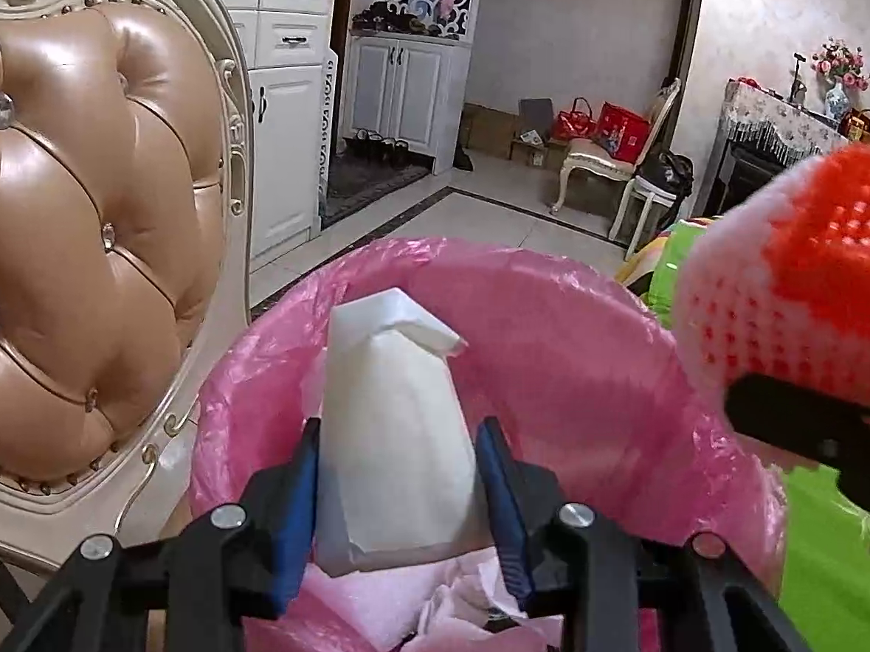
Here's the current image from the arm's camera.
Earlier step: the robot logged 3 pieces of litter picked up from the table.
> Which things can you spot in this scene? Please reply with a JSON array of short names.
["lined trash bin", "folded white paper", "tufted leather chair", "white cabinets", "red bags", "black bag", "vase of flowers", "shoes", "gripper"]
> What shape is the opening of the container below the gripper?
Round
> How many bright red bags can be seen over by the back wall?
Two
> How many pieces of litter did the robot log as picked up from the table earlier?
3 pieces
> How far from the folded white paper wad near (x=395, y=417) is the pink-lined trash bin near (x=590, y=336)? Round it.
~18 centimetres
